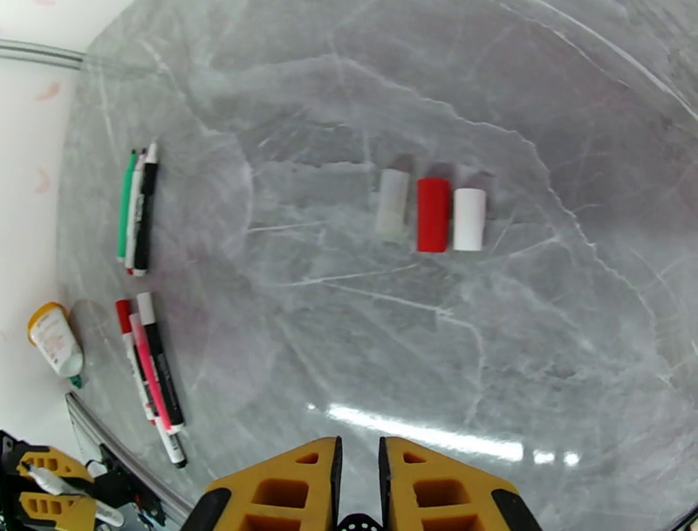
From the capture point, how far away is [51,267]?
53.6 centimetres

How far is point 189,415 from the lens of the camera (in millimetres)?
319

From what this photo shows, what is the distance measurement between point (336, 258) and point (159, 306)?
21.2 cm

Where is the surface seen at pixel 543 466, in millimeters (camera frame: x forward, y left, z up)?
(175, -111, -119)

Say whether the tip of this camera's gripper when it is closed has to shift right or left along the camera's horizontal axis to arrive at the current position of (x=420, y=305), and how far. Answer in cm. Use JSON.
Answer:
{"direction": "right", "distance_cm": 3.2}

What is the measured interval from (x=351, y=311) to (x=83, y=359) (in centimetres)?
53.2

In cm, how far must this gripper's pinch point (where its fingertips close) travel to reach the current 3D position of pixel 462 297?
12.3

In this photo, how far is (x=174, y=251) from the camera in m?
0.305

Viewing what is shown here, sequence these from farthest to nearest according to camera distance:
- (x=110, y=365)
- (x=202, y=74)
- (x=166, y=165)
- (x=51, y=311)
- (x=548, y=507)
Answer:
(x=51, y=311)
(x=110, y=365)
(x=166, y=165)
(x=202, y=74)
(x=548, y=507)

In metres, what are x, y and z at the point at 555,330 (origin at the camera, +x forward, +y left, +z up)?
(0.172, -0.104, -0.033)

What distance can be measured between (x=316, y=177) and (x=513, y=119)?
0.127 meters

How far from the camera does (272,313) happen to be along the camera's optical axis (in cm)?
25.5

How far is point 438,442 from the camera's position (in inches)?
8.08

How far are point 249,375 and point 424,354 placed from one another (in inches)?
5.65

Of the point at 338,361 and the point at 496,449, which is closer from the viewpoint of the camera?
the point at 496,449

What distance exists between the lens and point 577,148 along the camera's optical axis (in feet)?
0.524

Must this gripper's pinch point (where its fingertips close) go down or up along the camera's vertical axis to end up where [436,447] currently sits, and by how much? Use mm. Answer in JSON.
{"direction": "down", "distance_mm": 62}

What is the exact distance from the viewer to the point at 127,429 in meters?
0.406

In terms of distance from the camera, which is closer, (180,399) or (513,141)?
(513,141)

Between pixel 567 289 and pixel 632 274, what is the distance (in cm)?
3.9

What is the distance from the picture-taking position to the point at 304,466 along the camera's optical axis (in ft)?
0.234

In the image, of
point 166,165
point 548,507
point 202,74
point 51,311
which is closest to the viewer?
point 548,507

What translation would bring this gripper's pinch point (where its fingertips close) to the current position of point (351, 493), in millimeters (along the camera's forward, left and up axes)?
(147, 8, -118)

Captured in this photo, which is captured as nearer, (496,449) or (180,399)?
(496,449)

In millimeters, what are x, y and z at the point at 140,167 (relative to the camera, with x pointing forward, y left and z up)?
(314, 220, 102)

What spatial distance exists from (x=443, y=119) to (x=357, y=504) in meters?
0.269

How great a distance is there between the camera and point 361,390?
0.744ft
